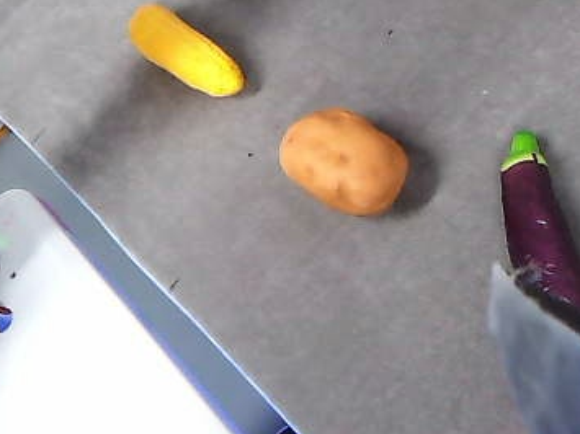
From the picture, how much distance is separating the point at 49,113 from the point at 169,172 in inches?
6.27

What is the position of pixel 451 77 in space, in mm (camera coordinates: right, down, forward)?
(112, -97, 513)

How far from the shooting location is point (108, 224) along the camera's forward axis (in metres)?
0.59

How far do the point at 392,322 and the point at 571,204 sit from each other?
0.13m

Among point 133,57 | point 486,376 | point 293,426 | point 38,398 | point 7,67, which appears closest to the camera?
point 486,376

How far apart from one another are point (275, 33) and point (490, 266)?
259 mm

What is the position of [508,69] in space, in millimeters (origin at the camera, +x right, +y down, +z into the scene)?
(147, -100, 499)

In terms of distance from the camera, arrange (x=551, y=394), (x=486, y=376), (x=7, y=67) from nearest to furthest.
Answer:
(x=551, y=394) < (x=486, y=376) < (x=7, y=67)

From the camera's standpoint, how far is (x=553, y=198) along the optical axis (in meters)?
0.44

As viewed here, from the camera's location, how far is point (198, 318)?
525 mm

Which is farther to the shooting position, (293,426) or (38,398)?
(38,398)

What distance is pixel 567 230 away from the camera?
0.43m

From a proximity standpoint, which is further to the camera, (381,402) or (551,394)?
(381,402)

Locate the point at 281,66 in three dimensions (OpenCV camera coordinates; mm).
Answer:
(-6, -120, 576)

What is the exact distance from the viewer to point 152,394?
20.41 inches

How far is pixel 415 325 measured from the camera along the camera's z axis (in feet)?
1.52

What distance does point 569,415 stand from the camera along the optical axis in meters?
0.12

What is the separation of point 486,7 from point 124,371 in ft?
1.20

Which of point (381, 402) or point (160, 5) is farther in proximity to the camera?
point (160, 5)

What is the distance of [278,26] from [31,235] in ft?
0.89

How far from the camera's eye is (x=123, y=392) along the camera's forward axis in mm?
528

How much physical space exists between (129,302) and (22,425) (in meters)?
0.12

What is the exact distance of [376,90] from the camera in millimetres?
533
